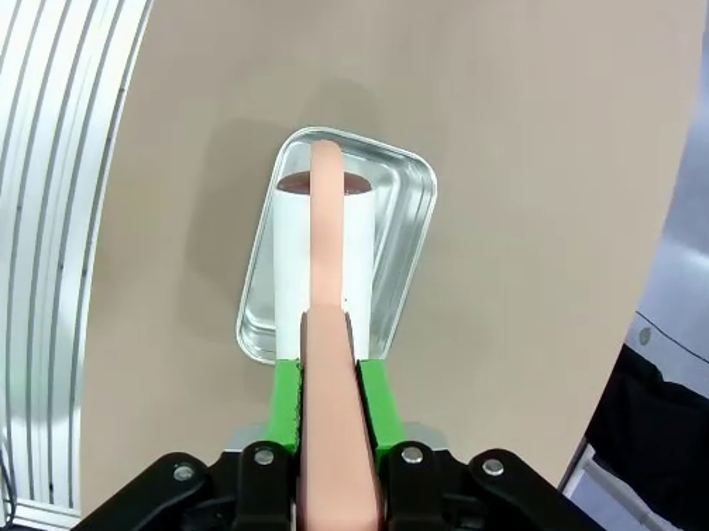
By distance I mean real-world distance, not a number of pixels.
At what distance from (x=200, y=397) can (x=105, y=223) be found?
17.5 centimetres

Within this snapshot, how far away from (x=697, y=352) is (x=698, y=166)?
76.0cm

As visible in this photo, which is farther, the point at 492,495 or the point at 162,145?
the point at 162,145

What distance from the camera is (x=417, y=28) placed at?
402mm

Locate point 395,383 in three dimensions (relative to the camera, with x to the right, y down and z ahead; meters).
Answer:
(0.040, 0.115, 0.488)

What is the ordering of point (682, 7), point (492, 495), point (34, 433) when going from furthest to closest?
point (34, 433) → point (682, 7) → point (492, 495)

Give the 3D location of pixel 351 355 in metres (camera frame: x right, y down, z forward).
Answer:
(-0.001, 0.026, 0.145)

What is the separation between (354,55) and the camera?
394 mm

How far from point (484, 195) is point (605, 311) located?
0.227 metres

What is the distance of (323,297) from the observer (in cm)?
17.1

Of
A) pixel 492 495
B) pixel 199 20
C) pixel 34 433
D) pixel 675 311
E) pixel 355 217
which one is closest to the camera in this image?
pixel 492 495

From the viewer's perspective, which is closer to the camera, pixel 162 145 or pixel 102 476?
pixel 162 145

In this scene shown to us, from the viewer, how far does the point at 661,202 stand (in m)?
0.533

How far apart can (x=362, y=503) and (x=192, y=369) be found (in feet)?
1.190

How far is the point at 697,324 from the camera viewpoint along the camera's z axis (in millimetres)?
1672

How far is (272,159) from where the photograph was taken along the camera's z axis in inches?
15.71

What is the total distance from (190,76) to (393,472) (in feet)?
1.149

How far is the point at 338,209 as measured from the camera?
173mm

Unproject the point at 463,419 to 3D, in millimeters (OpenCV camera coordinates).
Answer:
(117, 165, 525)

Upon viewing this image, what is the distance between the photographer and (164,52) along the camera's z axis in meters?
0.351

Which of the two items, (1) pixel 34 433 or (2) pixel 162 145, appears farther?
(1) pixel 34 433

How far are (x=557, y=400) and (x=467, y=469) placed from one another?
0.522 metres

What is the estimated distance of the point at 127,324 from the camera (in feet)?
1.308
